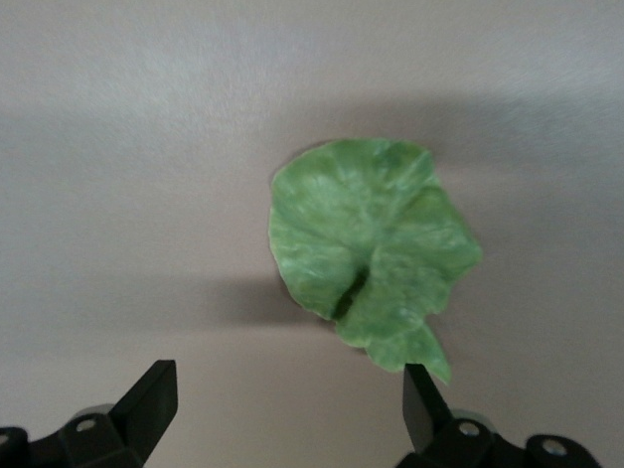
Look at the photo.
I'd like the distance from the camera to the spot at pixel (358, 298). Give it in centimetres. Maybe 20.7 centimetres.
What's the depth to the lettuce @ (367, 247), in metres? 0.201 metres, roughly.
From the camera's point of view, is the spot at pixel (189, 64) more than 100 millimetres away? Yes
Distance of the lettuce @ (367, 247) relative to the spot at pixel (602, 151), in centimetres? ~12.6 centimetres
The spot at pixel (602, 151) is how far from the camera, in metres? It's 0.189 metres away.
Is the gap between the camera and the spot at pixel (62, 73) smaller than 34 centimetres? Yes
